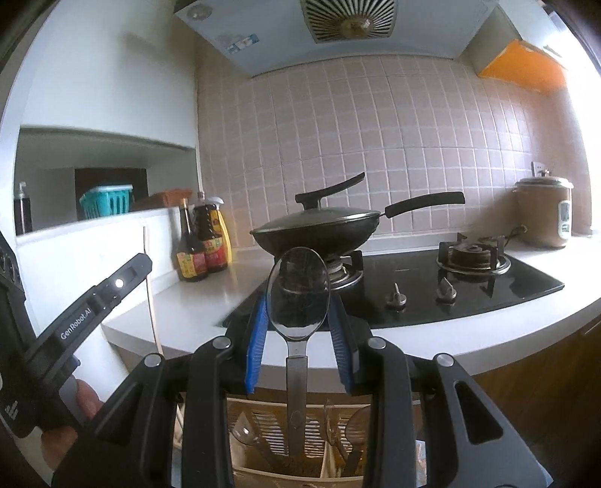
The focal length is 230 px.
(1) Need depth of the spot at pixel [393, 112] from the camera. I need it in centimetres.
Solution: 68.3
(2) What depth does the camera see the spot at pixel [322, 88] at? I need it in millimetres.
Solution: 715
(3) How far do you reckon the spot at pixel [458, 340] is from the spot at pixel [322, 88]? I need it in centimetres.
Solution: 86.7
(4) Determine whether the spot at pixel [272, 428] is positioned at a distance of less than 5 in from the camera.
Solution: no
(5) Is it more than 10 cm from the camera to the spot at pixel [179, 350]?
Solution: yes
